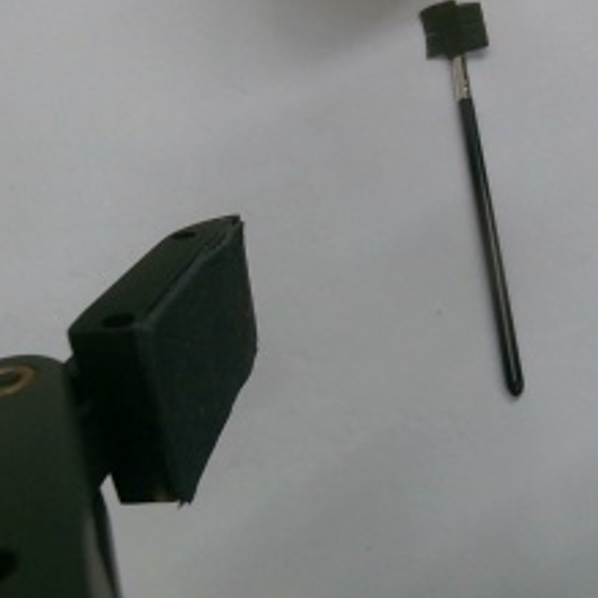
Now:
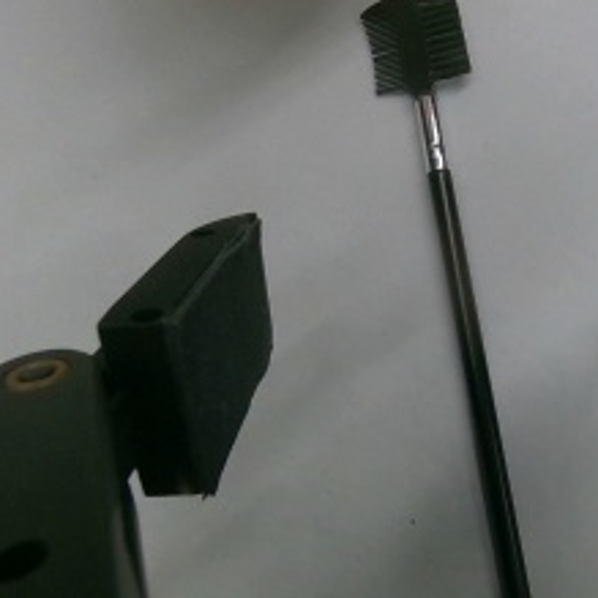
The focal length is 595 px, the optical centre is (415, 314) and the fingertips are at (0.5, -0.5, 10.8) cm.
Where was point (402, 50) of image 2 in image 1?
[445, 32]
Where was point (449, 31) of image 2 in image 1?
[475, 23]
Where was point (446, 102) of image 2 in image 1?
[471, 66]
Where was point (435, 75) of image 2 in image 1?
[465, 46]
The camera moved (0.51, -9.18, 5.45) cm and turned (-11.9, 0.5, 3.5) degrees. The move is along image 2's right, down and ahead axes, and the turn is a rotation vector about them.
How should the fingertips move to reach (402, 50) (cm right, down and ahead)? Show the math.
In image 1: (445, 32)
Lens distortion: small
Without the rotation = (445, 32) rotated by (11.9, -0.5, -3.5) degrees = (420, -140)
Shift in y = -140 - 50 = -190 px
Pixels from centre = -140 - 314 = -454 px
Depth = (focal length * move down - pixels from centre * move ahead) / shift = (595 * (-9.18) - (-454) * 5.45) / (-190) = (-5462.1 - (-2474.3)) / (-190) = -2987.8 / (-190) = 15.7 cm
Right of the camera = (x - centre x) * depth / focal length = (402 - 415) * 15.7 / 595 = -0.3 cm
Down from the camera = (y - centre y) * depth / focal length = (50 - 314) * 15.7 / 595 = -7.0 cm
Offset = (right, down, depth) - fingertips = (-0.3, -7.0, 15.7) - (0.5, -0.5, 10.8) = (-0.8, -6.5, 4.9) cm
Is that point where the fingertips would close? no
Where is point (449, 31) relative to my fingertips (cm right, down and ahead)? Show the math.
In image 1: (475, 23)
Lens distortion: small
Without the rotation = (475, 23) rotated by (11.9, -0.5, -3.5) degrees = (453, -153)
Shift in y = -153 - 31 = -184 px
Pixels from centre = -153 - 314 = -467 px
Depth = (focal length * move down - pixels from centre * move ahead) / shift = (595 * (-9.18) - (-467) * 5.45) / (-184) = (-5462.1 - (-2545.15)) / (-184) = -2916.95 / (-184) = 15.9 cm
Right of the camera = (x - centre x) * depth / focal length = (449 - 415) * 15.9 / 595 = 0.9 cm
Down from the camera = (y - centre y) * depth / focal length = (31 - 314) * 15.9 / 595 = -7.6 cm
Offset = (right, down, depth) - fingertips = (0.9, -7.6, 15.9) - (0.5, -0.5, 10.8) = (0.4, -7.1, 5.1) cm
Is that point where the fingertips would close? no
